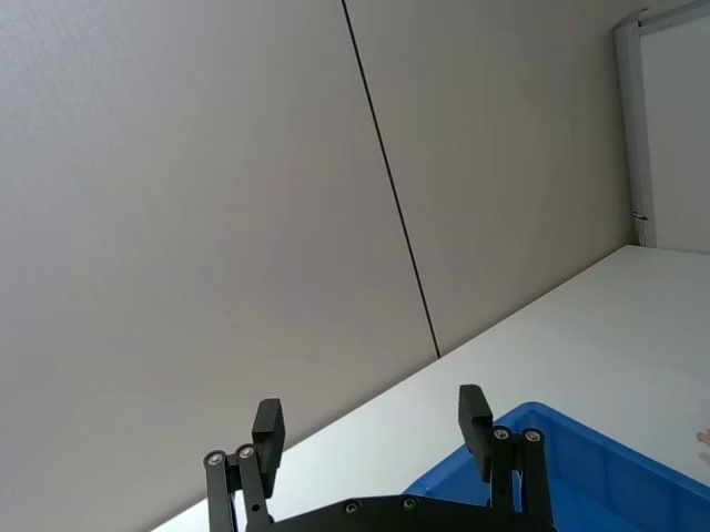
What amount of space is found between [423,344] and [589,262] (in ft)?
1.146

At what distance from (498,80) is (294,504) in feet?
1.891

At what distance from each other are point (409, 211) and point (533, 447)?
42.9 cm

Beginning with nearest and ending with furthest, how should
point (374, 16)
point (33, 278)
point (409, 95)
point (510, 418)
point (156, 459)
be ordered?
point (510, 418) → point (33, 278) → point (156, 459) → point (374, 16) → point (409, 95)

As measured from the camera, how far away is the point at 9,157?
37.0 cm

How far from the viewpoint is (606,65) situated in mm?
684

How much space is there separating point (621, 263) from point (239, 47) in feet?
2.156

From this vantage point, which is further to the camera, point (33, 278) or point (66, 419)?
point (66, 419)

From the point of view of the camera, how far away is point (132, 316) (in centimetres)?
43.2

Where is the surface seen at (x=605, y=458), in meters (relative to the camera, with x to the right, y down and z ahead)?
(0.183, 0.147, 0.319)

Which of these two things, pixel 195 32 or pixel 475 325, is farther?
pixel 475 325

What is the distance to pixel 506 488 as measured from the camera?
14.3 centimetres

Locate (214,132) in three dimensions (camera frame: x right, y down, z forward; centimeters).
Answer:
(-14.4, -12.9, 44.2)

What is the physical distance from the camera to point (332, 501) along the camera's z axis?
16.90 inches

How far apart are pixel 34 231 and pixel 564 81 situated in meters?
0.696

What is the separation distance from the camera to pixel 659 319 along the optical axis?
0.547 metres

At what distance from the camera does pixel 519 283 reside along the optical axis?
26.37 inches

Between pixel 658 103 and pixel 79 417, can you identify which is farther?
pixel 658 103

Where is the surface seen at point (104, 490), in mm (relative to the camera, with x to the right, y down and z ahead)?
(-258, 236, 442)

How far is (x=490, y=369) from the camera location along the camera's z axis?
552 mm

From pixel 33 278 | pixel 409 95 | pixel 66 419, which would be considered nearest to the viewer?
pixel 33 278

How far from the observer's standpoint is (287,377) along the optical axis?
1.700 ft

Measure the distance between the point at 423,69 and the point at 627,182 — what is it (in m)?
0.449
